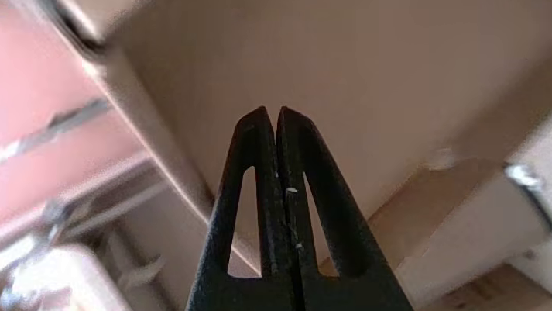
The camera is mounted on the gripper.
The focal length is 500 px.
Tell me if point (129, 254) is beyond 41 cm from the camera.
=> Yes
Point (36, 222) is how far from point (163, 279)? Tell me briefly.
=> About 27.3 cm.
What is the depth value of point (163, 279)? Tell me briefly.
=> About 100.2 cm.
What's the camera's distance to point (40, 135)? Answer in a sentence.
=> I'd say 99.7 cm.
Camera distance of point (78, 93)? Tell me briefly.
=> Roughly 100.1 cm from the viewpoint.
